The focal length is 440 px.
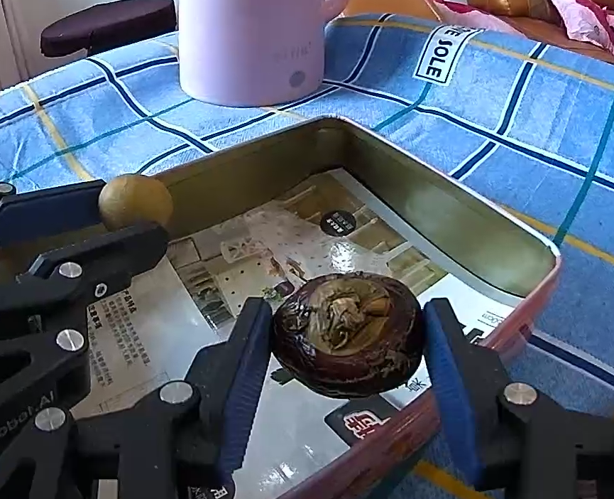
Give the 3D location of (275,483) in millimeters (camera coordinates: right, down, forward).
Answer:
(-12, 82, 136)

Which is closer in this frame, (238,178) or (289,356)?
(289,356)

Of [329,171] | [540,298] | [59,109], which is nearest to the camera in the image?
[540,298]

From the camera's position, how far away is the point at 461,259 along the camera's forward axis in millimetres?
202

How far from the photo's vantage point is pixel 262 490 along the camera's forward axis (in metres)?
0.134

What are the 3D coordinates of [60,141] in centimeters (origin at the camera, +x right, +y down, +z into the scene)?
(-20.0, -8.0, 30.3)

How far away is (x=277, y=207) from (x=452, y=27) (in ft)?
0.821

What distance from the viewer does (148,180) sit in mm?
157

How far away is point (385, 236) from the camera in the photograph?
22.3 centimetres

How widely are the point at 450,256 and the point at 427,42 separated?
0.233m

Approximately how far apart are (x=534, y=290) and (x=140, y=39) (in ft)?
5.703

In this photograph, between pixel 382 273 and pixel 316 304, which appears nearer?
pixel 316 304

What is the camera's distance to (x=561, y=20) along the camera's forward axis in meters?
1.672

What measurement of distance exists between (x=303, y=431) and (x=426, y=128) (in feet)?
0.809

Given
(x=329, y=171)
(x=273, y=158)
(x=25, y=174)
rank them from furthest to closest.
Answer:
(x=25, y=174)
(x=329, y=171)
(x=273, y=158)

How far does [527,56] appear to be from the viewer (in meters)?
0.299

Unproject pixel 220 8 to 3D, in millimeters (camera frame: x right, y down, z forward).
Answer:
(-72, -187, 302)

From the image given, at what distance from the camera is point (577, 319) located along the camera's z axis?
17.9cm

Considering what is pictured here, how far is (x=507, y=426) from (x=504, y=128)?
0.949 ft

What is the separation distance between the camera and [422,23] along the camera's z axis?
35.6 centimetres

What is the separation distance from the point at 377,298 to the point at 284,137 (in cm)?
13.4

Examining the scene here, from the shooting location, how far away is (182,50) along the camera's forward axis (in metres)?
0.355

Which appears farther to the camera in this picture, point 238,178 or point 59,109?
point 59,109
